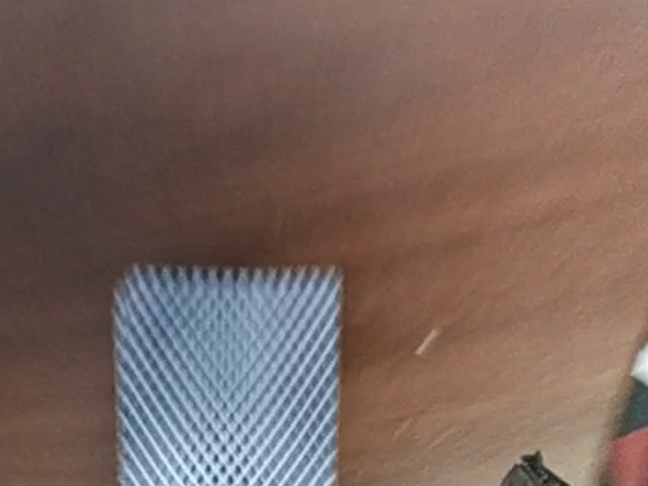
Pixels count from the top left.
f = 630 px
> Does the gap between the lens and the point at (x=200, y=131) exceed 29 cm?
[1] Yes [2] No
2
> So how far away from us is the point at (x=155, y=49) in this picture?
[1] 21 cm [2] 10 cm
1
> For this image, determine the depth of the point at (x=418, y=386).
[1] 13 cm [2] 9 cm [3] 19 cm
3
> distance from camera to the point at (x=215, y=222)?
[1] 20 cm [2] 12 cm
1
